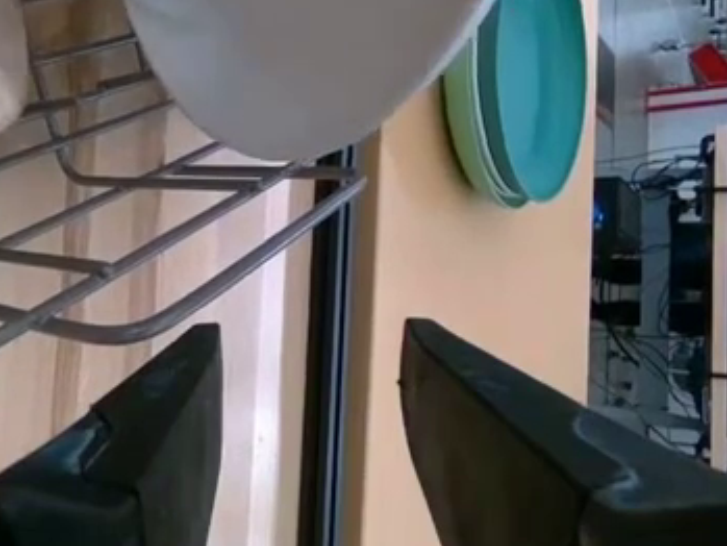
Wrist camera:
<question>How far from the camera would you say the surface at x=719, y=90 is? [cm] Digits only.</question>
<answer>475.5</answer>
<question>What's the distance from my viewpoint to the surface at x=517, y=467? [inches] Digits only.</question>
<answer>3.0</answer>
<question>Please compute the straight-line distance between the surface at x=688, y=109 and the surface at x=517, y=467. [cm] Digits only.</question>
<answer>528.0</answer>
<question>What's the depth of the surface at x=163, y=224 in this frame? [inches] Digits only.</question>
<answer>13.2</answer>
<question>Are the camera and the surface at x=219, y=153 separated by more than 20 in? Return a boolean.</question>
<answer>false</answer>
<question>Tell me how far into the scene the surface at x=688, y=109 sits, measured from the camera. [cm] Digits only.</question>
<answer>480.8</answer>
